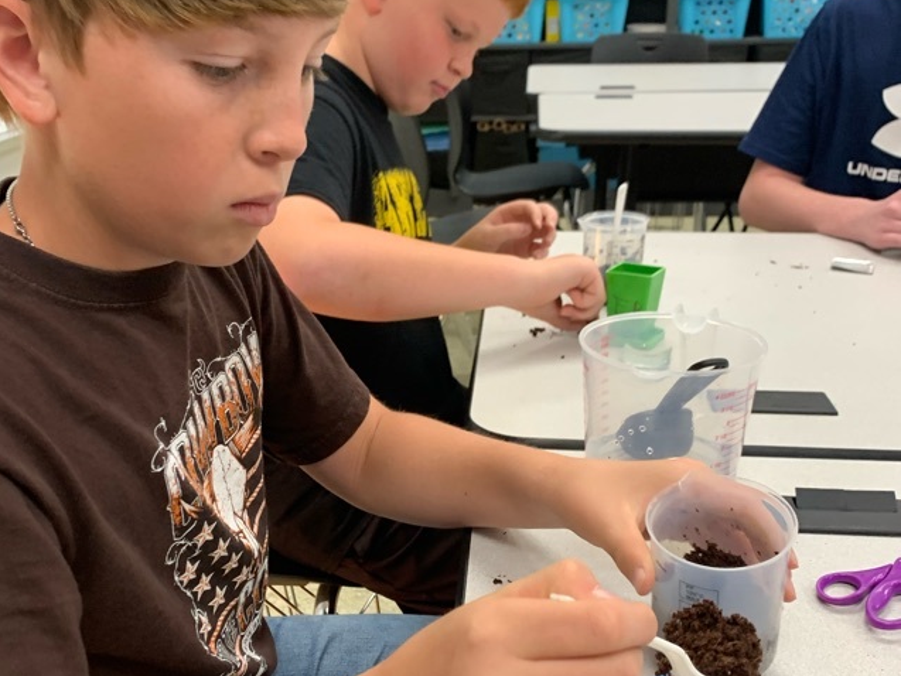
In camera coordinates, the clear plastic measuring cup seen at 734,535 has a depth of 580 millimetres.
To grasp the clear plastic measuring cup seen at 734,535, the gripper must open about 76 millimetres.
